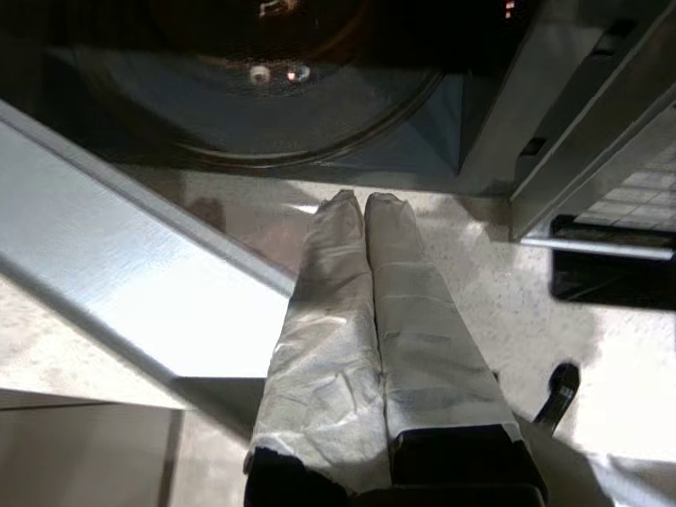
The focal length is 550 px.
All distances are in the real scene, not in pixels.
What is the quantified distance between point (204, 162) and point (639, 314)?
1.074 ft

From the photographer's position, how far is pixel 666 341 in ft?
1.292

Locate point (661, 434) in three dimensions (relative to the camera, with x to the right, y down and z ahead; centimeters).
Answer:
(21.4, 12.0, 37.8)

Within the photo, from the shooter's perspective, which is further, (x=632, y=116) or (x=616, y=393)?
(x=616, y=393)

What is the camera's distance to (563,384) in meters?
0.379

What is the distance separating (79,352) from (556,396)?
1.060 feet

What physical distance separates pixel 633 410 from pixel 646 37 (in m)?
0.275

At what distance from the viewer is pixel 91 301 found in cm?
15.8

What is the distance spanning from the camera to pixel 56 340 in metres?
0.374

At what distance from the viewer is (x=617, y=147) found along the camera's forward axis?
23.7cm

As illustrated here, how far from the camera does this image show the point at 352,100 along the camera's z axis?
37.8 centimetres

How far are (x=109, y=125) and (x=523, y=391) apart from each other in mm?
347

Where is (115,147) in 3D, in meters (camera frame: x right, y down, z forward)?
(-0.166, -0.079, 0.402)

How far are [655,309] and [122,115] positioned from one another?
399 millimetres

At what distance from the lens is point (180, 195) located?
15.74 inches

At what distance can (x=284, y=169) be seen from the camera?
406mm

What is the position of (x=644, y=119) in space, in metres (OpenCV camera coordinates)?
(0.115, -0.051, 0.213)

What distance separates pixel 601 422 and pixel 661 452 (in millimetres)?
40

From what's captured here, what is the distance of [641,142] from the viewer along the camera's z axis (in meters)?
0.227
